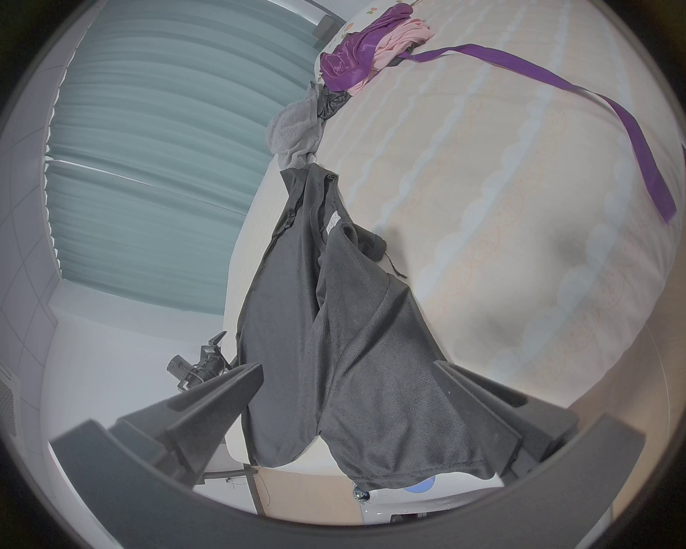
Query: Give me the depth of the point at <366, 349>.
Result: I'd estimate 15.1 cm.
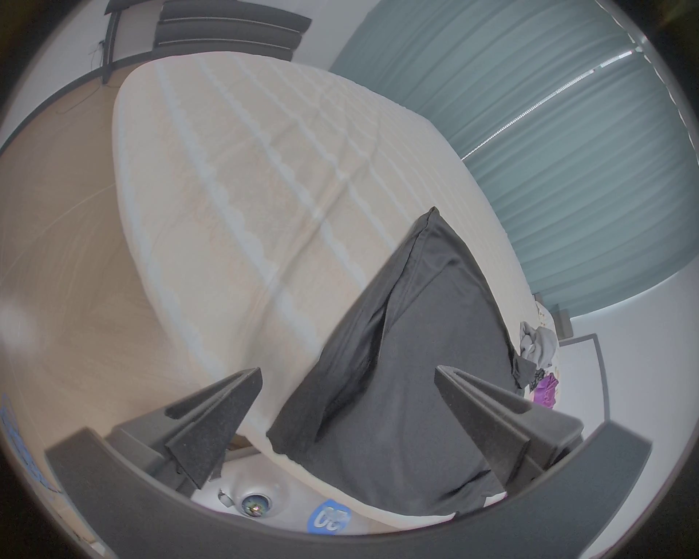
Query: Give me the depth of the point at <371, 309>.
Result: I'd estimate 18.5 cm.
